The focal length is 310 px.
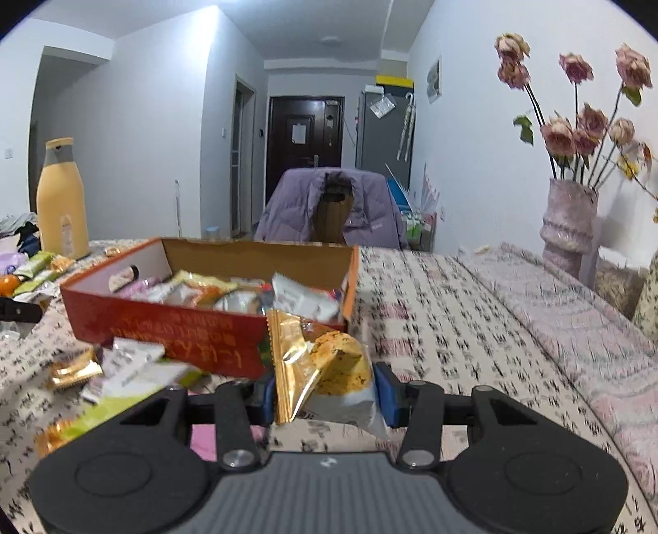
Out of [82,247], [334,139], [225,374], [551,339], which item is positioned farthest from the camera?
[334,139]

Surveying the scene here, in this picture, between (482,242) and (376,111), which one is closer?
(482,242)

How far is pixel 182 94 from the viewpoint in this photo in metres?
2.166

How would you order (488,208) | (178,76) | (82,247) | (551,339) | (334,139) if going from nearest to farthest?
(551,339), (82,247), (488,208), (178,76), (334,139)

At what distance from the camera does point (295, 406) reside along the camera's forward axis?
10.6 cm

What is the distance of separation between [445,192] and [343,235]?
0.990 meters

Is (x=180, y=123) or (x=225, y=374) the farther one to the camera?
(x=180, y=123)

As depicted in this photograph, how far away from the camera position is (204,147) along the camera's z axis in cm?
247.3

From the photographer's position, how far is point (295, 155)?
439.2cm

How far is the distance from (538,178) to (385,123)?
2.314 meters

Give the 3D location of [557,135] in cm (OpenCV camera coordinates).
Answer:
(38.6, -27.5, 35.8)

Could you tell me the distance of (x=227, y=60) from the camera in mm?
2452

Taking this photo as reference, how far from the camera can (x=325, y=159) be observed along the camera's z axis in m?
4.412

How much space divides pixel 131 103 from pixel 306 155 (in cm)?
280.1

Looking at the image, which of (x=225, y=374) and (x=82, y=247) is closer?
(x=225, y=374)

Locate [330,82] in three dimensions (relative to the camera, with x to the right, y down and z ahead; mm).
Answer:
(4, -3269, 3837)

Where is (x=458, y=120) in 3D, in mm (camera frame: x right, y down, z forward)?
(753, -1042, 1468)

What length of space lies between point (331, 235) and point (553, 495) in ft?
4.092

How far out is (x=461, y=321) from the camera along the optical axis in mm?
387

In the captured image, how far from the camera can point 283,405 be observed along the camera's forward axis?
0.349 feet

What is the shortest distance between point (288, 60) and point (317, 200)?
397.3cm

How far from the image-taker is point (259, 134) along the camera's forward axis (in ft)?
13.142

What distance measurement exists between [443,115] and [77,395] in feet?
7.448
